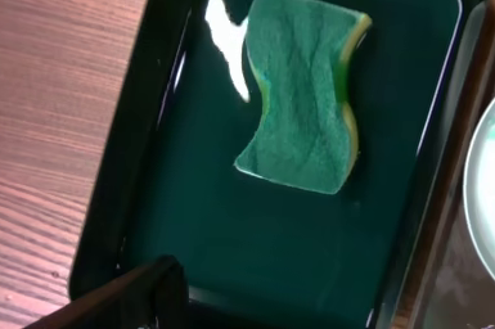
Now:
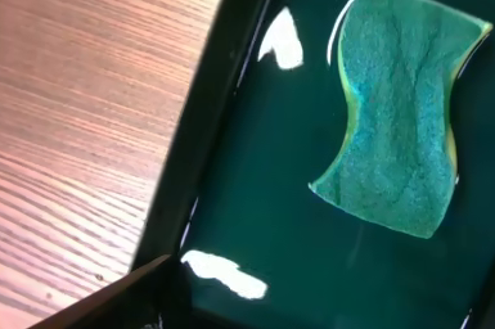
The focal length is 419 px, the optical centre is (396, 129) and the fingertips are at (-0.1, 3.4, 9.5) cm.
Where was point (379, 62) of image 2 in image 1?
[278, 51]
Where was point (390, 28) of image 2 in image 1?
[284, 24]
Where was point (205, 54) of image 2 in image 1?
[131, 63]
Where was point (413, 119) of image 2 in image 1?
[312, 96]
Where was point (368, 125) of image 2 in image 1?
[275, 104]
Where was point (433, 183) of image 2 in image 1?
[334, 146]
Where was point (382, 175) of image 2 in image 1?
[289, 143]
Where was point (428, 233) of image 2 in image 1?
[334, 189]
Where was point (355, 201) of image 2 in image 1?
[270, 168]
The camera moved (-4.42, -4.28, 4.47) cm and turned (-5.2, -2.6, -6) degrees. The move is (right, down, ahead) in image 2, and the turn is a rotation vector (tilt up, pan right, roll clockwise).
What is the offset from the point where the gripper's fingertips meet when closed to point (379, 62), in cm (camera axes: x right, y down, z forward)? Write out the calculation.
Same point in image 1: (278, 51)
Lens distortion: small
Corrected for the turn = (278, 51) rotated by (5.2, 2.6, 6) degrees = (307, 1)
Disparity in x = 307 − 379 = -72 px
Pixels from centre = 307 − 396 = -89 px
Depth = (focal length × move right − pixels from centre × move ahead) / disparity = (419 × (-4.42) − (-89) × 4.47) / (-72) = (-1851.98 − (-397.83)) / (-72) = -1454.15 / (-72) = 20.2 cm
Right of the camera = (x − centre x) × depth / focal length = (379 − 396) × 20.2 / 419 = -0.8 cm
Down from the camera = (y − centre y) × depth / focal length = (62 − 129) × 20.2 / 419 = -3.2 cm
Offset = (right, down, depth) − fingertips = (-0.8, -3.2, 20.2) − (-0.1, 3.4, 9.5) = (-0.7, -6.6, 10.7) cm
Between the fingers? no
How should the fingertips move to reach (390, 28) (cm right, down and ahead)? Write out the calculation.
Same point in image 1: (284, 24)
Lens distortion: small
Corrected for the turn = (284, 24) rotated by (5.2, 2.6, 6) degrees = (315, -27)
Disparity in x = 315 − 390 = -75 px
Pixels from centre = 315 − 396 = -81 px
Depth = (focal length × move right − pixels from centre × move ahead) / disparity = (419 × (-4.42) − (-81) × 4.47) / (-75) = (-1851.98 − (-362.07)) / (-75) = -1489.91 / (-75) = 19.9 cm
Right of the camera = (x − centre x) × depth / focal length = (390 − 396) × 19.9 / 419 = -0.3 cm
Down from the camera = (y − centre y) × depth / focal length = (28 − 129) × 19.9 / 419 = -4.8 cm
Offset = (right, down, depth) − fingertips = (-0.3, -4.8, 19.9) − (-0.1, 3.4, 9.5) = (-0.2, -8.2, 10.4) cm
Between the fingers? no
